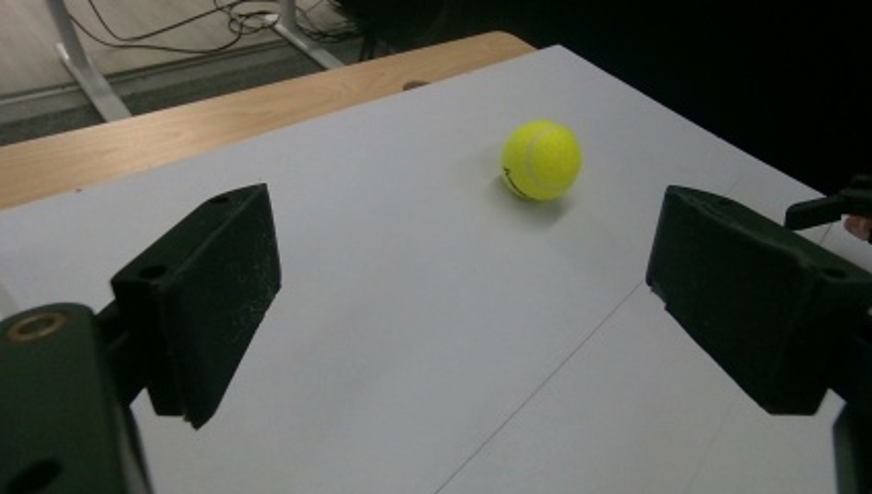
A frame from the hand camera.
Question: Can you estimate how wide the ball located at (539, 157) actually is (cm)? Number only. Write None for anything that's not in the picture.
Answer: 6.3

